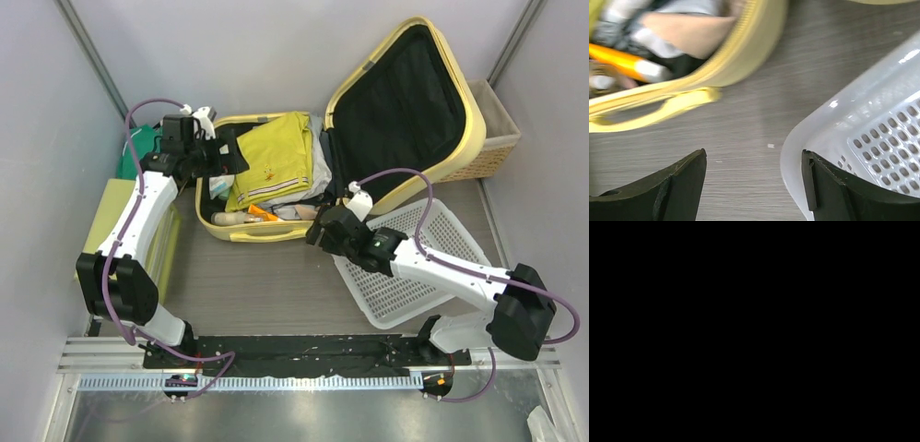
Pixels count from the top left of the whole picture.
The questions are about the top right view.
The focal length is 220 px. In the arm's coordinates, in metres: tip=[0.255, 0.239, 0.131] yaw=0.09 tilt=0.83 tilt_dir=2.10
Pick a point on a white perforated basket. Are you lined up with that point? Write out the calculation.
White perforated basket: at (889, 138)
Where the gripper would land if lowered straight down: (797, 135)
Error right in the picture ≈ 0.095 m
Error up in the picture ≈ 0.004 m
Picture right, in the arm's axes = (cos(yaw), sin(yaw)) = (cos(0.09), sin(0.09)) = (0.996, 0.090)
Picture up, in the arm's axes = (-sin(yaw), cos(yaw)) = (-0.090, 0.996)
Move = error right × picture right + error up × picture up = 0.095 × (0.996, 0.090) + 0.004 × (-0.090, 0.996) = (0.094, 0.013) m
New position = tip + move = (0.255, 0.239) + (0.094, 0.013) = (0.349, 0.252) m
Length of the move = √(0.094² + 0.013²) = 0.095 m
Lined up (within 0.02 m)? 0.095 ≥ 0.02, so no
